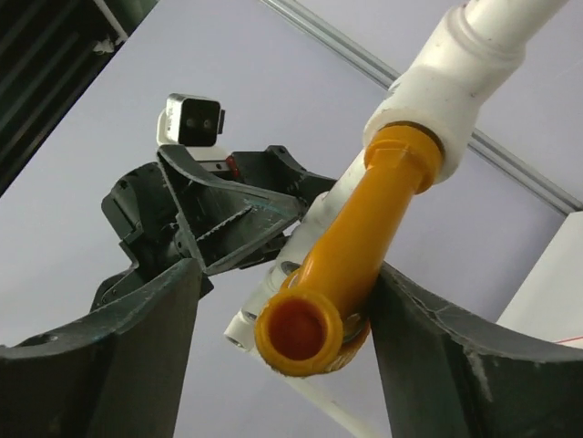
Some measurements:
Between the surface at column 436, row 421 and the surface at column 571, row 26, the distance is 568 mm.
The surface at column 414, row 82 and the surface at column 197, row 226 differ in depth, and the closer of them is the surface at column 414, row 82.
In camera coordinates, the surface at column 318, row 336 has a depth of 105 mm.
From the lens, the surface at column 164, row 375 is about 105 mm away.
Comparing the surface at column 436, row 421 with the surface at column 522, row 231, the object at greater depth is the surface at column 522, row 231.
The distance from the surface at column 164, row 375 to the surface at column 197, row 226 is 171 mm.
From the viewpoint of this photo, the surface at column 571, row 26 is 474 mm away.
